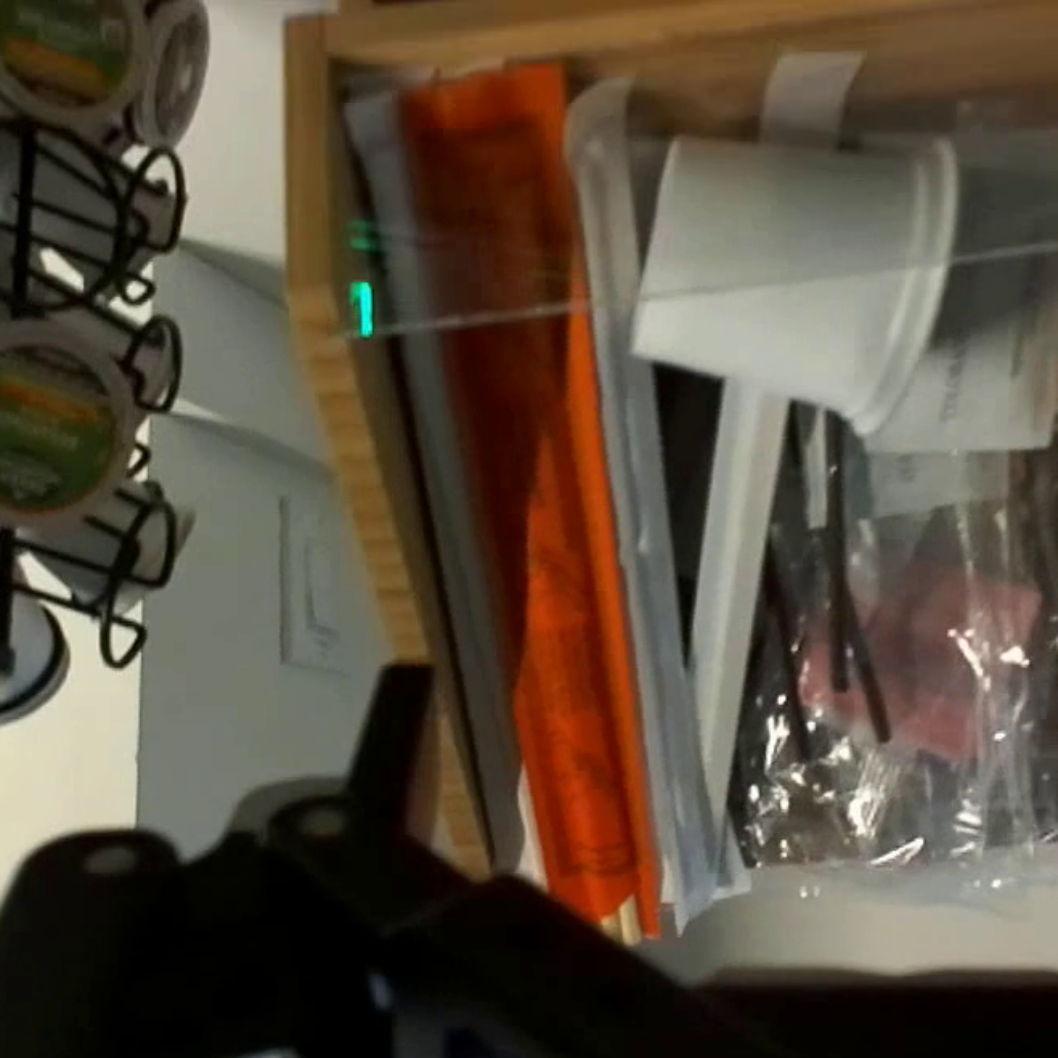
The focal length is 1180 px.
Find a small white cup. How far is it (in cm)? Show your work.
Position in the image: (795, 275)
Opposite edges: (654, 233), (942, 294)
Span in the image = √((942 − 654)² + (294 − 233)²) = 294 px
True span ≈ 4.5 cm
Depth = focal length × true span ÷ span in the image = 1180 × 4.5 ÷ 294 = 18.1 cm
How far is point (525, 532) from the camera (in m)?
0.243
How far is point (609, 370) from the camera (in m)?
0.224
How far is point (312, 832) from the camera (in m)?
0.112
